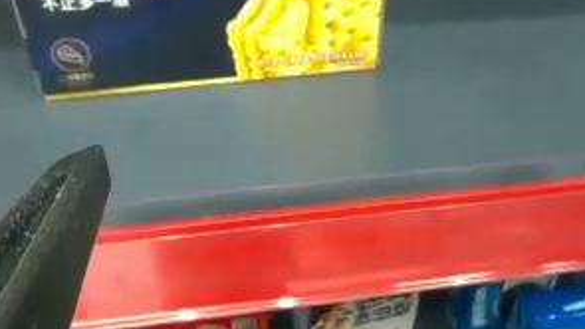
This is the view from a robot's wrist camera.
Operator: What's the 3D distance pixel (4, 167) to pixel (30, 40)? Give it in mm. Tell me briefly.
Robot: A string stretched from pixel (4, 167) to pixel (30, 40) would measure 58 millimetres.
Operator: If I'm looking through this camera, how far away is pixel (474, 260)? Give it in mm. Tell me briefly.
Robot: In camera coordinates, pixel (474, 260) has a depth of 256 millimetres.
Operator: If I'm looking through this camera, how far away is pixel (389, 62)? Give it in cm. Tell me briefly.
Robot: From the viewpoint of this photo, pixel (389, 62) is 32.0 centimetres away.
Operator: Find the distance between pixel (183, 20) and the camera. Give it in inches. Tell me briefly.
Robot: Pixel (183, 20) has a depth from the camera of 11.1 inches.
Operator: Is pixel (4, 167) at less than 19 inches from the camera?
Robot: yes
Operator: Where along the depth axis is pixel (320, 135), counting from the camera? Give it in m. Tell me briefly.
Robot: Relative to the camera, pixel (320, 135) sits at a depth of 0.275 metres.
